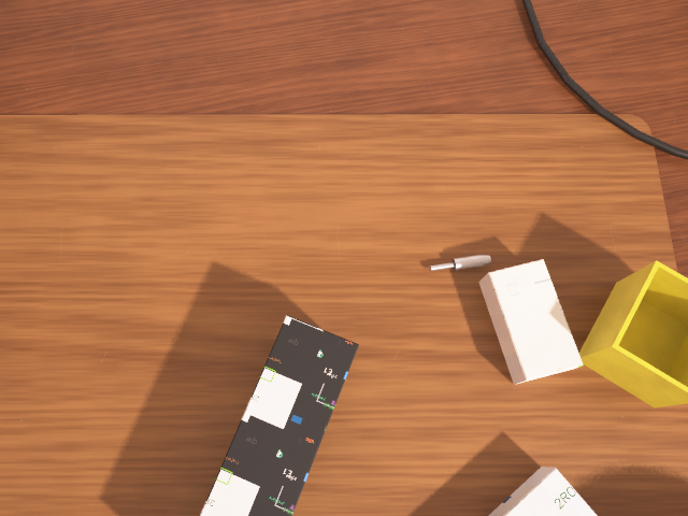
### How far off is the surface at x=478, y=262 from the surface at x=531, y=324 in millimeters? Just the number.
58

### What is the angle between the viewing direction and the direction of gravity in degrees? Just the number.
18

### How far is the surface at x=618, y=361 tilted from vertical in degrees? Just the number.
0

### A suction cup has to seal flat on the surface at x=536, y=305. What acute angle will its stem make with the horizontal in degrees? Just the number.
90

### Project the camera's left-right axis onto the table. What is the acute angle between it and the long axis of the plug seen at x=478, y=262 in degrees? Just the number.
10

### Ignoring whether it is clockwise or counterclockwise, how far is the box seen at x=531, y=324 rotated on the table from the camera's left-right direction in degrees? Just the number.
75

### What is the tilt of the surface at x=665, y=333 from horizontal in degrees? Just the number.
0

